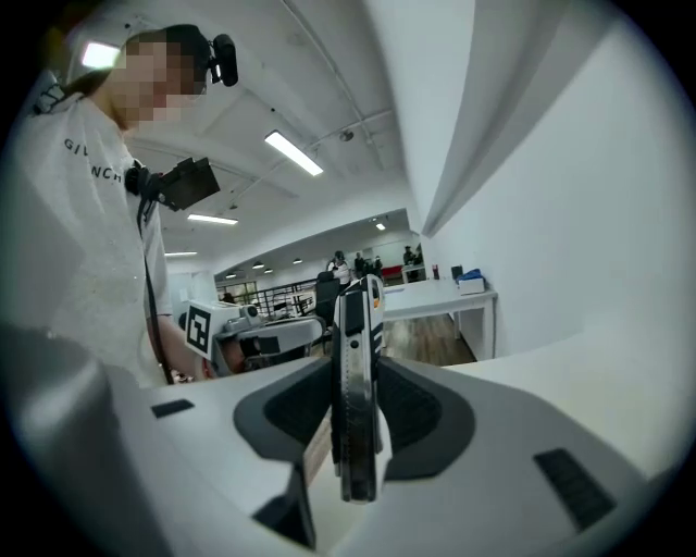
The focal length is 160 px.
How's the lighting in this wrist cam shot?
It's well lit overall by ceiling lights, with dark corners from the fisheye lens.

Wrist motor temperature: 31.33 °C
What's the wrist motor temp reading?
The wrist motor temperature reads 31.33 °C.

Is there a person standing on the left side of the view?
Yes, someone in a light T-shirt is standing on the left.

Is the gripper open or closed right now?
It's closed on the object it's holding.

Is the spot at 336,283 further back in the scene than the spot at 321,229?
No

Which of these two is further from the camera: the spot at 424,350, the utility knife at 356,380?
The spot at 424,350

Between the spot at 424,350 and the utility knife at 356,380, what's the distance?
1.91 m

